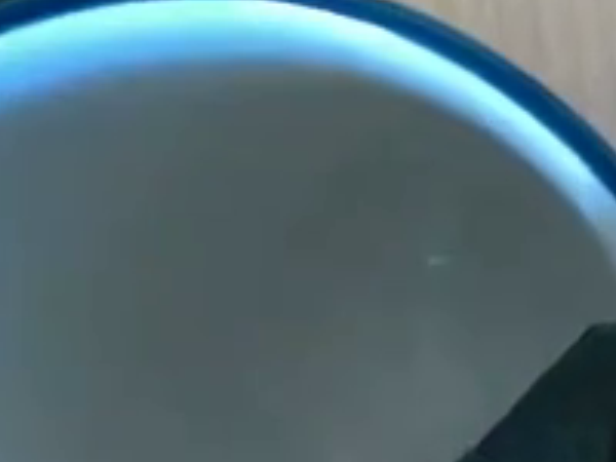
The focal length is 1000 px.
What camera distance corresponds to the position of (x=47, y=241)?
130 mm

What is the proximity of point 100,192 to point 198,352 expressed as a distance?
0.028 meters

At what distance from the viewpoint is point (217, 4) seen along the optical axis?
101mm

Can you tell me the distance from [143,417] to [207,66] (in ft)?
0.172

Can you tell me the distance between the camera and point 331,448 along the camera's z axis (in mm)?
151

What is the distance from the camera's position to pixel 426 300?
0.149m

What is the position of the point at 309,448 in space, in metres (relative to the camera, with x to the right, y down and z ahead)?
(0.001, 0.031, 0.150)

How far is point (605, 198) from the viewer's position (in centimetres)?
8.6

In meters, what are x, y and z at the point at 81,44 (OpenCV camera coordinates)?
(-0.022, -0.019, 0.109)

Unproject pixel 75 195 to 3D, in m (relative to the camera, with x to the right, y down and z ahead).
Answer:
(-0.026, -0.004, 0.128)

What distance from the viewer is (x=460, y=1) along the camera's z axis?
0.538 feet

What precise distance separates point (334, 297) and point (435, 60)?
60mm

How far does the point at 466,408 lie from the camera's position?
0.150 m

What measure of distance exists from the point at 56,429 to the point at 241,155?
0.041 m

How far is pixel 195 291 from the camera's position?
0.462ft

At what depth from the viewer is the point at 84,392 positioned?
0.138 metres
